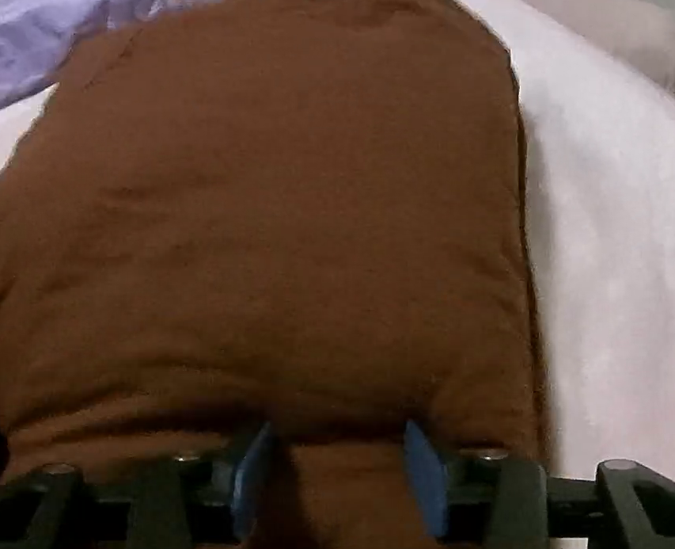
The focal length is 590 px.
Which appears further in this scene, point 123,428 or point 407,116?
point 407,116

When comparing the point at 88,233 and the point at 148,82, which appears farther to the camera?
the point at 148,82

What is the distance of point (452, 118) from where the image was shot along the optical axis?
0.688 feet

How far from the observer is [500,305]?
6.42 inches

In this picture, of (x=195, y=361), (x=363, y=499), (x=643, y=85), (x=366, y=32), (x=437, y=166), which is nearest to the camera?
(x=363, y=499)

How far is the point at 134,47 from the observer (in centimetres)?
24.4

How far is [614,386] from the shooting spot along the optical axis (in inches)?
8.61

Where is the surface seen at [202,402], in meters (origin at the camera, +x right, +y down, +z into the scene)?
(-0.034, 0.032, 0.143)

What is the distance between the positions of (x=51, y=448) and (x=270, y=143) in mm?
114

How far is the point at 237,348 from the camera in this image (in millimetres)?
148

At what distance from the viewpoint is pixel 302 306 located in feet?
0.50

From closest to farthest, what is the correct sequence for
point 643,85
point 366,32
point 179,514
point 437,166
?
point 179,514
point 437,166
point 366,32
point 643,85

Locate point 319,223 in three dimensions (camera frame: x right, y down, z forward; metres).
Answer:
(-0.005, -0.015, 0.169)

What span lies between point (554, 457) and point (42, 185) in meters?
0.20

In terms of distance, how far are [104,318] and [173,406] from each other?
0.109 ft

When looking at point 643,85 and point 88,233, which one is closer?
point 88,233

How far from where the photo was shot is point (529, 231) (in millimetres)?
295

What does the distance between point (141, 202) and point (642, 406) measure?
199 millimetres

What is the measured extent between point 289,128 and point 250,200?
35 millimetres

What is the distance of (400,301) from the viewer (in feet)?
0.51

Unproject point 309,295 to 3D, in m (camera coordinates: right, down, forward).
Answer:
(-0.007, 0.006, 0.155)

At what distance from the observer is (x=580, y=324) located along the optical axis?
0.806 ft

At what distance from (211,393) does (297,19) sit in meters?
0.18
